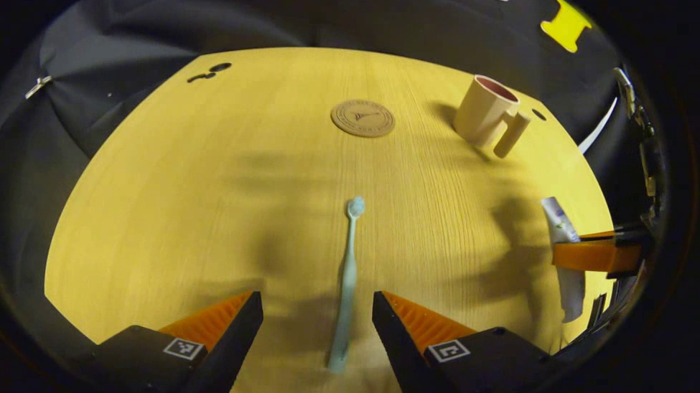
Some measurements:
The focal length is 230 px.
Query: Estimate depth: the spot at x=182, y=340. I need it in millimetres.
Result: It's 59 millimetres away.
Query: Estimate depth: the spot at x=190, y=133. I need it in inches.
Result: 10.1 inches or so.
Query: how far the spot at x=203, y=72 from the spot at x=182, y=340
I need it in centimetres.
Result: The distance is about 56.2 centimetres.
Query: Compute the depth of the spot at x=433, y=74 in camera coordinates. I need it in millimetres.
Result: Roughly 454 millimetres from the viewpoint.
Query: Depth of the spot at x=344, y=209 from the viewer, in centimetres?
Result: 22.3 centimetres from the camera.
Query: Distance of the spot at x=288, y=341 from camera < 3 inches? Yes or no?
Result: no
